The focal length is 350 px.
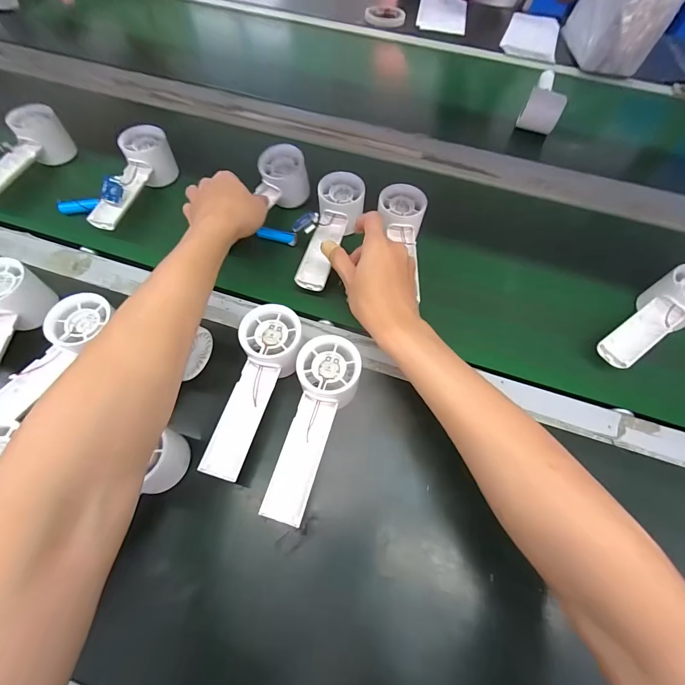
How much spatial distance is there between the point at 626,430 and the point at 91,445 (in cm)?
44.4

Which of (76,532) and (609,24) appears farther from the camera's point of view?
(609,24)

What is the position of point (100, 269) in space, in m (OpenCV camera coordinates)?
(-0.293, -0.088, 0.422)

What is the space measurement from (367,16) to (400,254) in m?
0.818

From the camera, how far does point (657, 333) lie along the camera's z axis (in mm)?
370

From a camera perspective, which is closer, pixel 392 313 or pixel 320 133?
pixel 392 313

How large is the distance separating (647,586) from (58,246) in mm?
619

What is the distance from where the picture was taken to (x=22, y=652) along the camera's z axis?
13.7 cm

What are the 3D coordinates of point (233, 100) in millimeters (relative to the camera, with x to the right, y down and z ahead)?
(-190, -420, 606)

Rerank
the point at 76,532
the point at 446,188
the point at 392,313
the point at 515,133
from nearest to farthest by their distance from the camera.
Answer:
1. the point at 76,532
2. the point at 392,313
3. the point at 515,133
4. the point at 446,188

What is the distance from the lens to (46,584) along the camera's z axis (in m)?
0.153

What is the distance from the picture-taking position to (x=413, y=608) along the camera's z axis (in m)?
0.407

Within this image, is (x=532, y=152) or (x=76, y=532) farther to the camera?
(x=532, y=152)

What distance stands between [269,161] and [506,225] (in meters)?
0.499

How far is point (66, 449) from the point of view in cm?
17.7

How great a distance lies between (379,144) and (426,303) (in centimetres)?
27.7

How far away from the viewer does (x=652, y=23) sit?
2.048 ft

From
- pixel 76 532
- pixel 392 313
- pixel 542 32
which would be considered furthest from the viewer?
pixel 542 32

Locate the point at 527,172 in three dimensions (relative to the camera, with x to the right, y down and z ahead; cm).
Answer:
(27.8, -25.5, 52.5)

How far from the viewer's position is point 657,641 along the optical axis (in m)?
0.168

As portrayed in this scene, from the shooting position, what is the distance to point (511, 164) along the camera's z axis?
532 millimetres

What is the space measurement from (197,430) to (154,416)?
0.155 metres

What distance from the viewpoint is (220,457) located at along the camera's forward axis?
302 millimetres
